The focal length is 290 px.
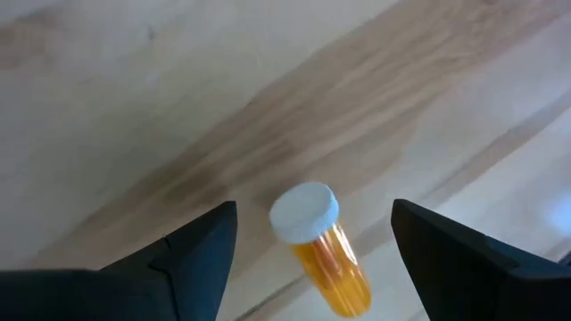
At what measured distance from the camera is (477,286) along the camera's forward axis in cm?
6.4

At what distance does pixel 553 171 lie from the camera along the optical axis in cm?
18.8

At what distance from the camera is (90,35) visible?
82 mm

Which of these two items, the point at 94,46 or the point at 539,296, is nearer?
the point at 539,296

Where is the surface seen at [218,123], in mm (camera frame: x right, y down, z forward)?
(-25, -14, 103)

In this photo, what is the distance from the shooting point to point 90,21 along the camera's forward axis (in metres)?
0.081

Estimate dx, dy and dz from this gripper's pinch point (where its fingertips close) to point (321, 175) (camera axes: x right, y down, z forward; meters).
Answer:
(0.004, -0.014, 0.015)

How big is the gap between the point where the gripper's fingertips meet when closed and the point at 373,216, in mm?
47

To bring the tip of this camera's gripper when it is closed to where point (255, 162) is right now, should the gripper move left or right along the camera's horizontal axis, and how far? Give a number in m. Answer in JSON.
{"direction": "left", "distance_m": 0.023}

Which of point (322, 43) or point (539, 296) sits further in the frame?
point (322, 43)

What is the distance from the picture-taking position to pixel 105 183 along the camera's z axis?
0.096m

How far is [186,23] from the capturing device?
0.090 meters

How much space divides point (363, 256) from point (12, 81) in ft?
0.501

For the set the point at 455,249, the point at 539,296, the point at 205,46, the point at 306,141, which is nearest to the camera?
the point at 539,296

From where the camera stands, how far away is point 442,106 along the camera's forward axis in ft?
0.448

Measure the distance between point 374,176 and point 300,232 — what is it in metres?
0.051

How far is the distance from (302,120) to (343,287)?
2.77 inches

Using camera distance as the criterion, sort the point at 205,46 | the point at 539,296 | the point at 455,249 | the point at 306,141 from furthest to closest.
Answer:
the point at 306,141 → the point at 205,46 → the point at 455,249 → the point at 539,296

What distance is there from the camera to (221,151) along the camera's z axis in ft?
0.349

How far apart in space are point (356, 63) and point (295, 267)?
9.4cm

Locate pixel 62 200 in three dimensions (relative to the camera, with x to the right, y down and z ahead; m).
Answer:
(-0.074, 0.012, 0.093)

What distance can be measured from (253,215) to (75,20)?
86 mm

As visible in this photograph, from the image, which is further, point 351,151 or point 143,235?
point 351,151

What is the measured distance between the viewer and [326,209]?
0.105 meters

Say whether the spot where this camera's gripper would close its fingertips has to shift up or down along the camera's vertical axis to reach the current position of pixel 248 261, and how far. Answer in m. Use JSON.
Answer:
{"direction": "down", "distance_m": 0.024}

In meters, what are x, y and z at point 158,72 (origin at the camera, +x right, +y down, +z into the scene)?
(-0.041, -0.029, 0.091)

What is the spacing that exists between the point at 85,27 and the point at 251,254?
0.099 m
